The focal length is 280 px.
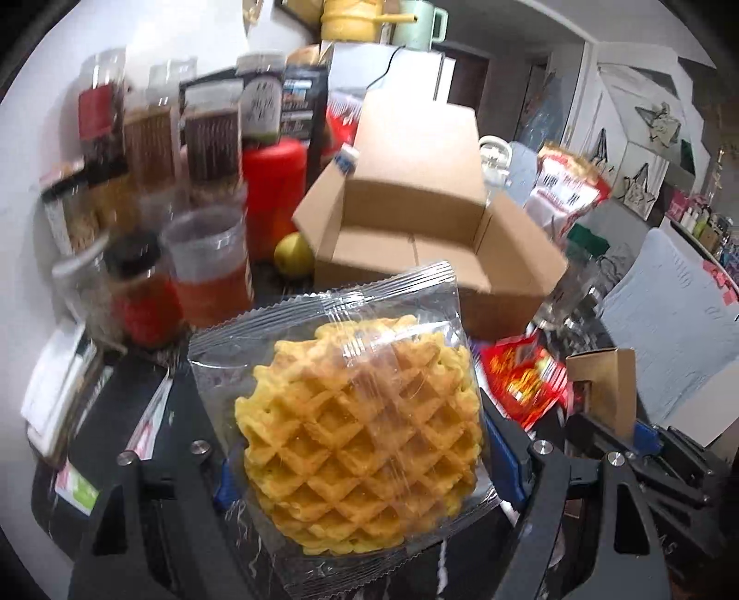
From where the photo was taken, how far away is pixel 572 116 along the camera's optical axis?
1.207 m

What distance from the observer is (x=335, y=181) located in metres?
0.347

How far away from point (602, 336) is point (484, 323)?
293 mm

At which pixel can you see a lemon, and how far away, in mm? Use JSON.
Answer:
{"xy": [293, 254], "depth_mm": 312}

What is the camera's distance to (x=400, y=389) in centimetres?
8.4

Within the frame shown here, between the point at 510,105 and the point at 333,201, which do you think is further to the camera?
the point at 510,105

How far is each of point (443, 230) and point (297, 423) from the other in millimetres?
437

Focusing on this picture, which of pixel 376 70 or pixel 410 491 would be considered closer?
pixel 410 491

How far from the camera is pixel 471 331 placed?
0.916 feet

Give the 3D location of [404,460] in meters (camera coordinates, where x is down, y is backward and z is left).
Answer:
(0.046, -0.079, -0.011)

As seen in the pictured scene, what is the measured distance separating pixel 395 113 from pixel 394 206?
205mm

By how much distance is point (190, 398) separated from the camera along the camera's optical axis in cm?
20.8

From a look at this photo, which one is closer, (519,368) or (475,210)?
(519,368)

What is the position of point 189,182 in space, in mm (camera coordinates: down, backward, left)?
(-128, -218, 177)

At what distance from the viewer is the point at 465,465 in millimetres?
83

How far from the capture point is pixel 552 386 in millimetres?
260

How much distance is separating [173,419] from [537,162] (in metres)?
0.664

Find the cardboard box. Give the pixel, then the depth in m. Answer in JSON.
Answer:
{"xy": [415, 249], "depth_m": 0.425}

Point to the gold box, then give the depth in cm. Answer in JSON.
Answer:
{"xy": [600, 387], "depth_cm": 11.1}

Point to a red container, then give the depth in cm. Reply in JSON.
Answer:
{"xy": [273, 184], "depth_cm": 29.0}

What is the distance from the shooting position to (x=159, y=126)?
15.7 centimetres
